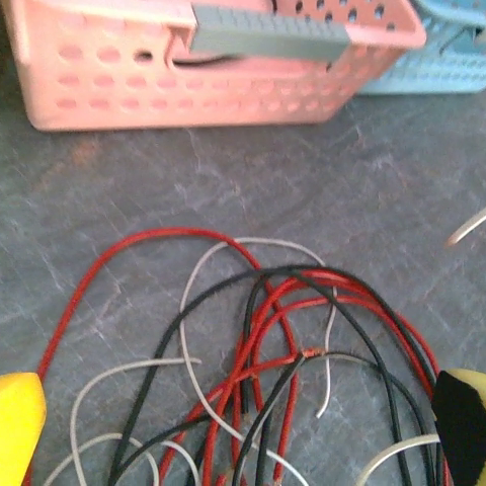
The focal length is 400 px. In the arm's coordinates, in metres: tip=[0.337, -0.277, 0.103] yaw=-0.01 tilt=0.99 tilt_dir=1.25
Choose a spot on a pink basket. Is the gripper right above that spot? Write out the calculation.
Pink basket: pixel (206, 86)
Going straight down, the gripper lands at: (151, 414)
Gap right in the image ~ 0.005 m
Gap up in the image ~ 0.148 m
Image right, in the arm's axes = (cos(yaw), sin(yaw)) = (cos(-0.01), sin(-0.01)) = (1.000, -0.010)
Image up, in the arm's axes = (-sin(yaw), cos(yaw)) = (0.010, 1.000)
Move = gap right * image right + gap up * image up = 0.005 * (1.000, -0.010) + 0.148 * (0.010, 1.000) = (0.006, 0.148) m
Goal = tip + move = (0.337, -0.277) + (0.006, 0.148) = (0.343, -0.129) m
Distance to move = sqrt(0.006**2 + 0.148**2) = 0.148 m
Lined up (within 0.02 m)? 0.148 >= 0.02, so no
